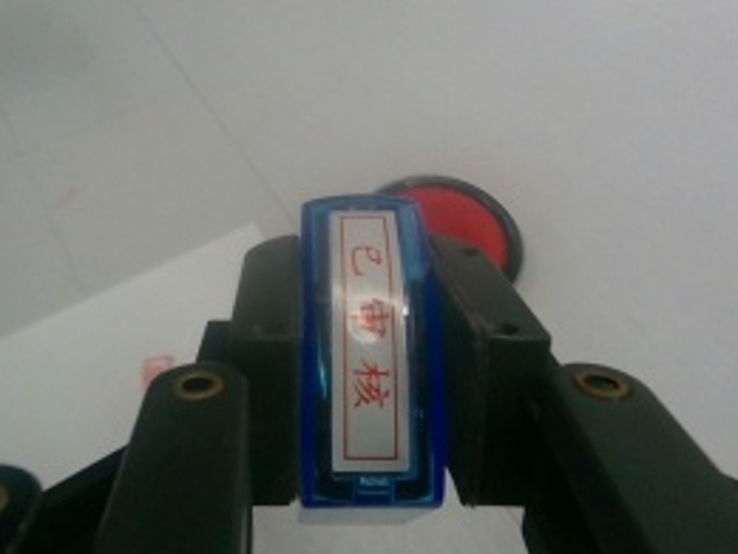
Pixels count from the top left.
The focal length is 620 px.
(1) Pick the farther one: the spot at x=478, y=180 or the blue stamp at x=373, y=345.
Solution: spot at x=478, y=180
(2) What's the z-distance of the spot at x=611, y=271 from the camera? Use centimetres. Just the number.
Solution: 26.3
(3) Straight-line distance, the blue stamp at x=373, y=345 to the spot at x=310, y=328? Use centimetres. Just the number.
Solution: 0.9
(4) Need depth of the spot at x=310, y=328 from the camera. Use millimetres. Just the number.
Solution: 85
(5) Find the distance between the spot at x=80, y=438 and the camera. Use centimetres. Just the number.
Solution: 21.3
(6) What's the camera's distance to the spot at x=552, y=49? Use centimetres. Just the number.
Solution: 33.7
